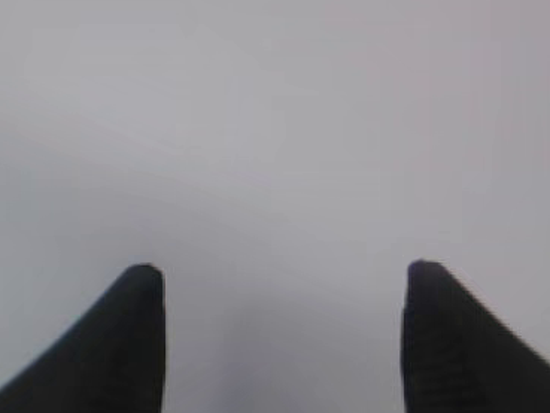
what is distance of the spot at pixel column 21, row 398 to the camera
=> 3.2in.
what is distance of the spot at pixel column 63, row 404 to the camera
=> 3.2in.
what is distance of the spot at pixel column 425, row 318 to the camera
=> 4.2in.
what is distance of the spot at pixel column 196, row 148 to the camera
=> 11.6in.
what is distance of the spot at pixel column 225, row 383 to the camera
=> 11.8in.
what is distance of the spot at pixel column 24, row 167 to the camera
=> 11.2in.
